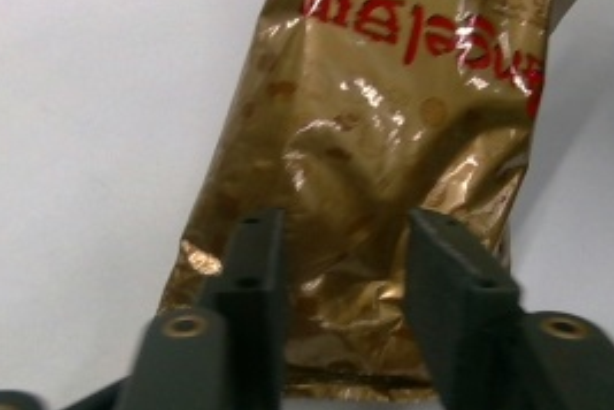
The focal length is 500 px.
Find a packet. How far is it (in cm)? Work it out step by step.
Pixel: (378, 125)
Endpoints: (225, 121), (507, 215)
Size in the image = √((507 - 225)² + (215 - 121)²) = 297 px
Real size ≈ 7.2 cm
Depth = focal length · real size / size in the image = 500 · 7.2 / 297 = 12.1 cm
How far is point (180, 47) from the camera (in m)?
0.217
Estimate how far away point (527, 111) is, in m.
0.120
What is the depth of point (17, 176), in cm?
17.5
